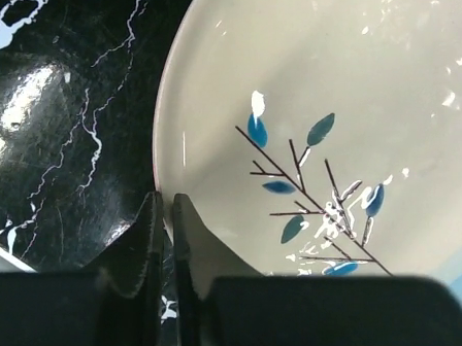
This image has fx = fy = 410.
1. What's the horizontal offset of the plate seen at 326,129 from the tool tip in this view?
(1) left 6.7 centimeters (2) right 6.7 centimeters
(2)
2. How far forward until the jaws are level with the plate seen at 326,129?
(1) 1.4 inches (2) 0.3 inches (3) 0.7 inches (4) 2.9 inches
(1)
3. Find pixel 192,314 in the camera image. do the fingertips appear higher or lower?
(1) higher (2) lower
(1)
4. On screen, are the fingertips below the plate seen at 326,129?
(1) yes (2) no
(1)
